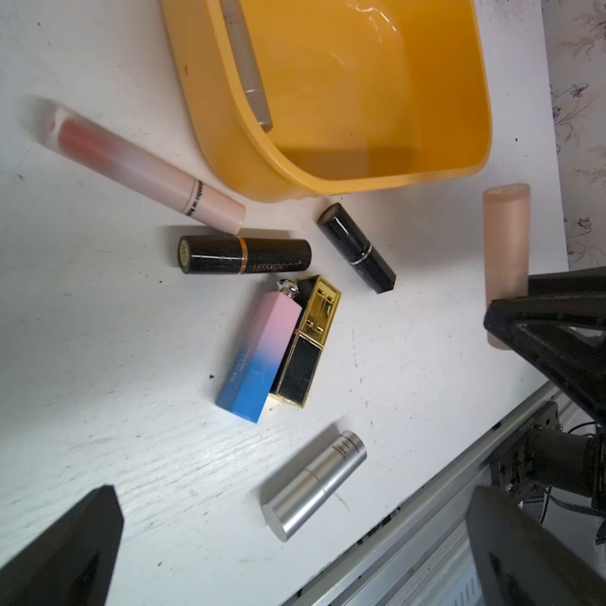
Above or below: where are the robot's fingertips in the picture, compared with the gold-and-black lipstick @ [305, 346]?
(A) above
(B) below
B
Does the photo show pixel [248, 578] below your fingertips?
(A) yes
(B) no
A
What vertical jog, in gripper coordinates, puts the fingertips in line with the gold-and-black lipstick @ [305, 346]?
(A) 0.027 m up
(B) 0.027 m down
B
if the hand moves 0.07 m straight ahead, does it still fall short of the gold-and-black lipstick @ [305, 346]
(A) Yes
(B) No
A
